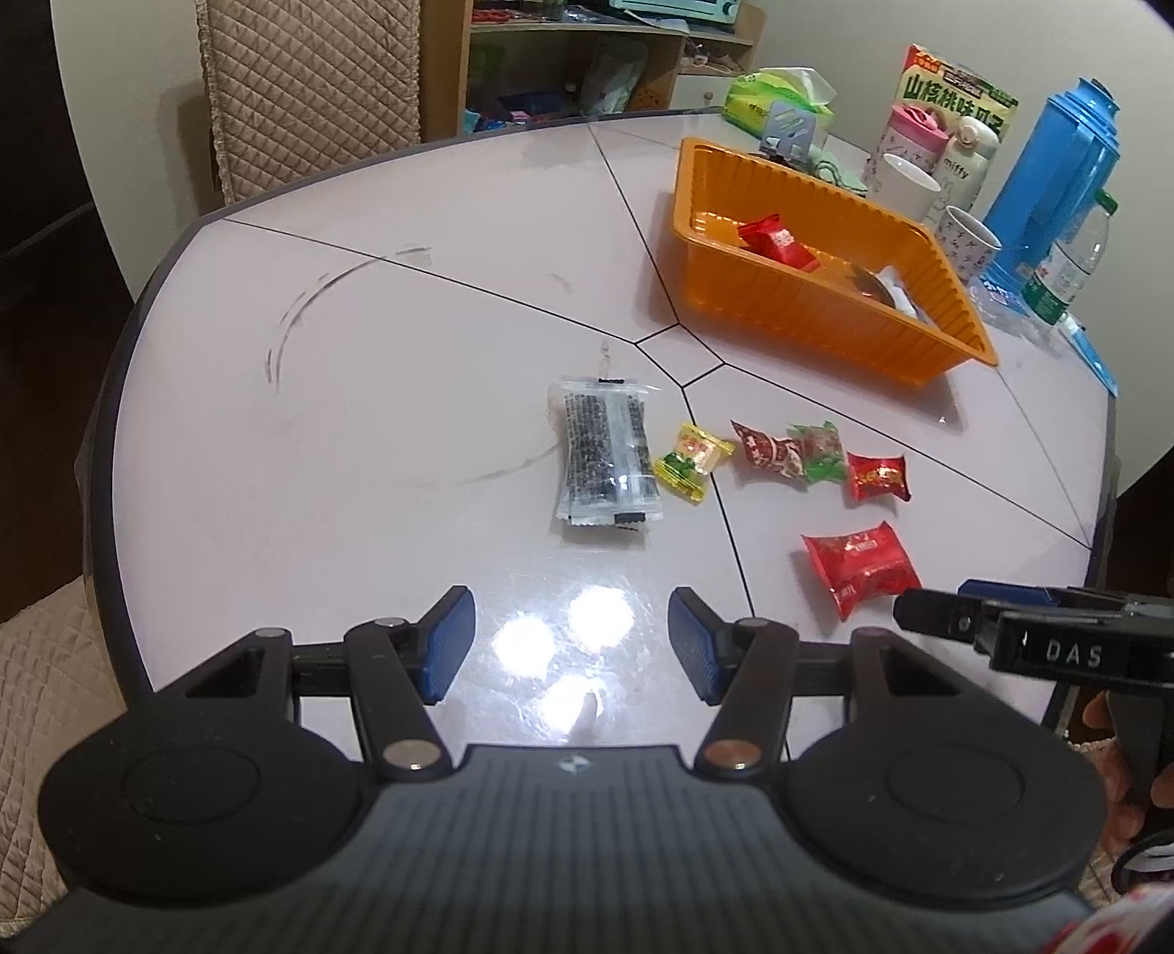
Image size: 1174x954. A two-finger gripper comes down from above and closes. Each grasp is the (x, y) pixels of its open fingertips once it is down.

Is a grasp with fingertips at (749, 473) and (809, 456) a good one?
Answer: No

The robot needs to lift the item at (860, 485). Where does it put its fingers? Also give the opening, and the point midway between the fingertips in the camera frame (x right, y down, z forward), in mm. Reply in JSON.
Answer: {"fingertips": [[803, 412], [858, 520]], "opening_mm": 82, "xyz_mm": [160, 0, 315]}

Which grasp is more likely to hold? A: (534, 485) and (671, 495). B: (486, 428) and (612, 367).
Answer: A

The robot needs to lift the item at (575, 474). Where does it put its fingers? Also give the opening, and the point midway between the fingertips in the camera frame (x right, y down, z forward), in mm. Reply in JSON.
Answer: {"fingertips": [[547, 455], [657, 463]], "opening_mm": 60, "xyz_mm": [16, -2, 289]}

